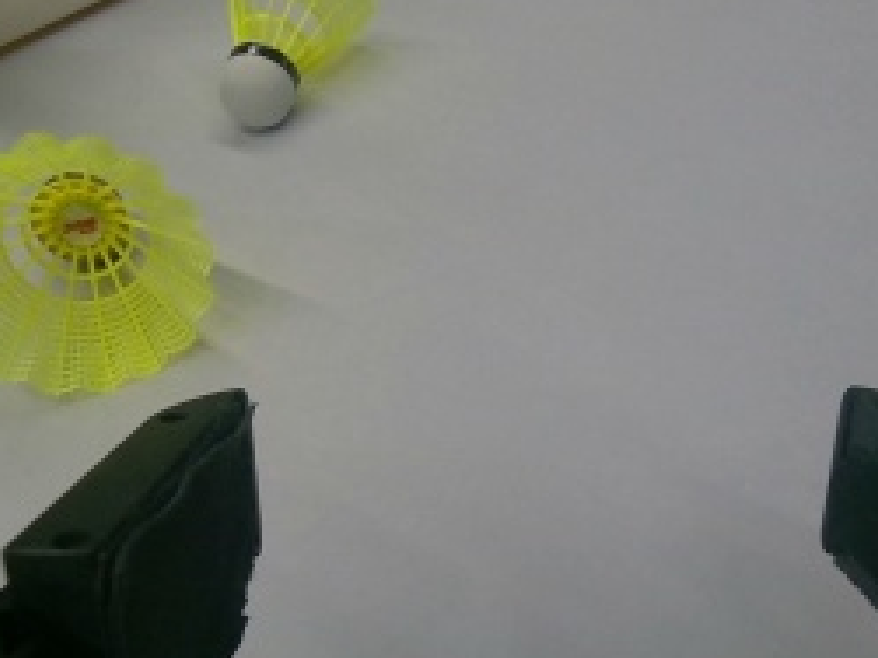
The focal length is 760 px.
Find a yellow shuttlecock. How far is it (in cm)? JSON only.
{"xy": [61, 250], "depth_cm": 20.7}
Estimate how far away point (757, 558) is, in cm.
14.7
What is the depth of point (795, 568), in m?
0.145
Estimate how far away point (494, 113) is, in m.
0.280
